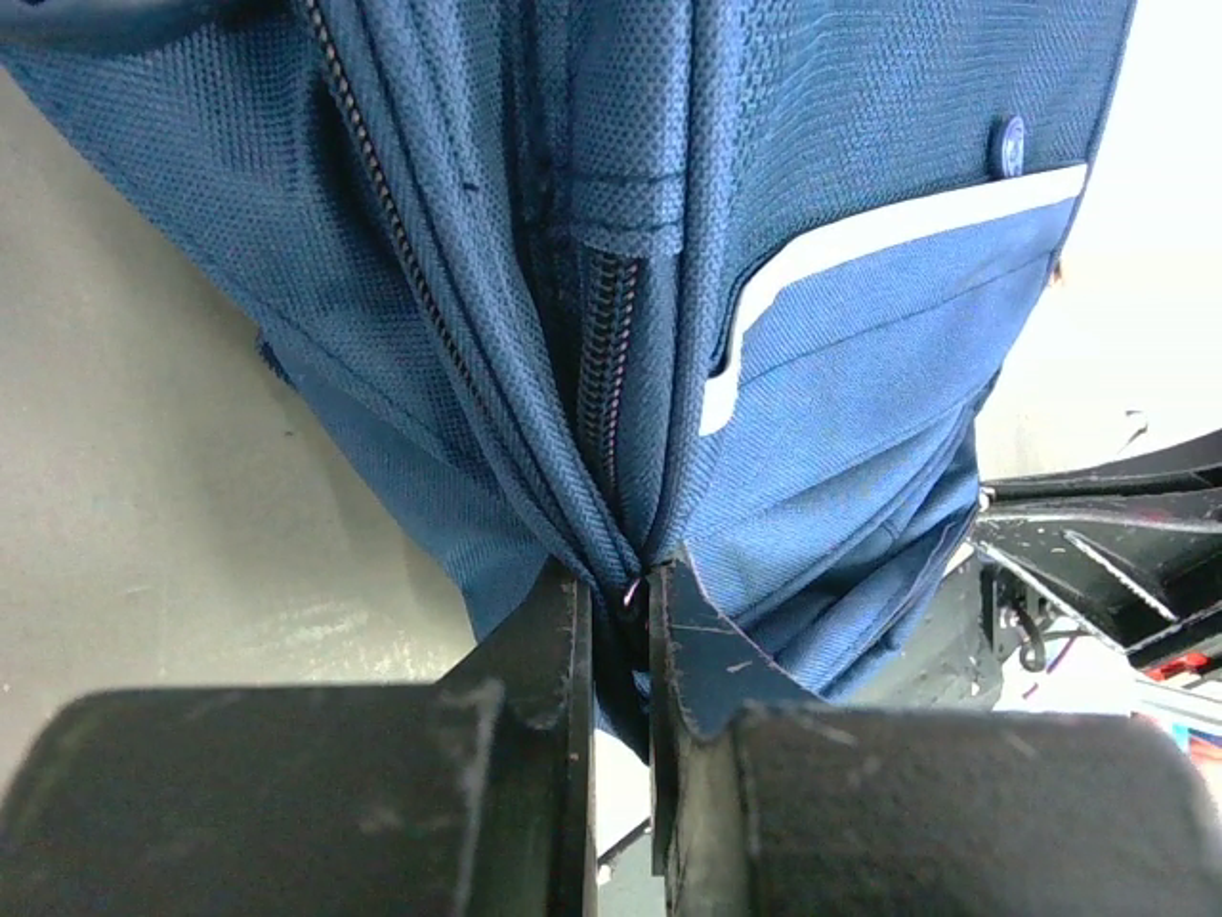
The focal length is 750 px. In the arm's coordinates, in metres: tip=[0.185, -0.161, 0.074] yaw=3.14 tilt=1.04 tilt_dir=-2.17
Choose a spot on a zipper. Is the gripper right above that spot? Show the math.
Zipper: at (608, 363)
Spot straight below the gripper: (462, 521)
Error right in the image ~ -0.033 m (as if seen from straight overhead; perspective puts the point's pixel right of the landing spot)
Error up in the image ~ 0.036 m
Image right, in the arm's axes = (cos(yaw), sin(yaw)) = (cos(3.14), sin(3.14)) = (-1.000, 0.002)
Image up, in the arm's axes = (-sin(yaw), cos(yaw)) = (-0.002, -1.000)
Move = error right * image right + error up * image up = -0.033 * (-1.000, 0.002) + 0.036 * (-0.002, -1.000) = (0.033, -0.036) m
New position = tip + move = (0.185, -0.161) + (0.033, -0.036) = (0.218, -0.197) m
Distance to move = sqrt(0.033**2 + (-0.036)**2) = 0.049 m
Lined up (within 0.02 m)? 0.049 >= 0.02, so no
